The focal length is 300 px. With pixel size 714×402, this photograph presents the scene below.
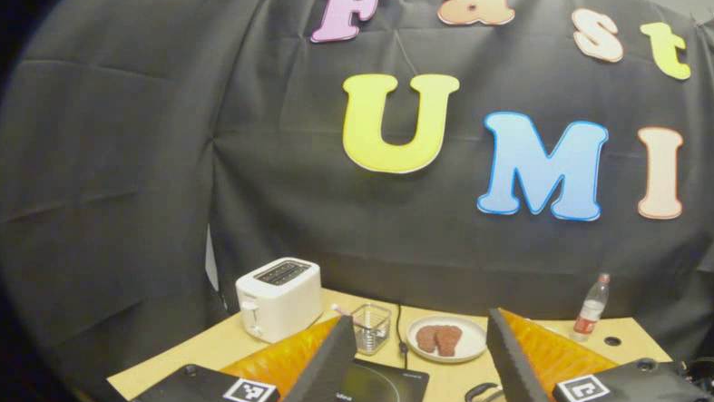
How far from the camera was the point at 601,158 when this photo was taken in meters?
0.58

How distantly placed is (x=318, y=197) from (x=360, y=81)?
434 mm

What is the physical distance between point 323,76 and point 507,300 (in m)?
1.01

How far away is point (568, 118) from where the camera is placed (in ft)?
2.02

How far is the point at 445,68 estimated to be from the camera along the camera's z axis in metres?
0.75

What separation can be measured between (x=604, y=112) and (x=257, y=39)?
4.331 ft

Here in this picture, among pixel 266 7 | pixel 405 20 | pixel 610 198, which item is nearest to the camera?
pixel 610 198

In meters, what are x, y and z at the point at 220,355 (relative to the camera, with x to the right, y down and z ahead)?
(-0.323, 0.380, 0.503)

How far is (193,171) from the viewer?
927mm

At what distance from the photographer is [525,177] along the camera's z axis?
26.42 inches

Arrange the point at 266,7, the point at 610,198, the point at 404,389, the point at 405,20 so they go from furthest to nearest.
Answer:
the point at 266,7 → the point at 405,20 → the point at 610,198 → the point at 404,389

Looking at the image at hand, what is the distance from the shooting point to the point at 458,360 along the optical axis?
1.729 feet

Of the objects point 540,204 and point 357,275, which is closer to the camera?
point 540,204

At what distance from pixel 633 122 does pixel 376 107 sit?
0.80 meters

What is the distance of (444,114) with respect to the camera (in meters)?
0.75

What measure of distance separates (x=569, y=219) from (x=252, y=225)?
1059 mm

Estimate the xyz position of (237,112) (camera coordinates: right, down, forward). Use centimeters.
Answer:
(-48.7, -37.8, 102.7)

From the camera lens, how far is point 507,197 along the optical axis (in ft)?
2.29

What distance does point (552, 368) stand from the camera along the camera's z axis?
0.07 meters

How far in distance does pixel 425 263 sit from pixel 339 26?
3.214 ft

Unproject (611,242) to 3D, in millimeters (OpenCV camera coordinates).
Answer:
(713, 150, 580)

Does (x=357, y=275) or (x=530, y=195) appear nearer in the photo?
(x=530, y=195)

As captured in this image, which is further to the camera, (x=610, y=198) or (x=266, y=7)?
(x=266, y=7)
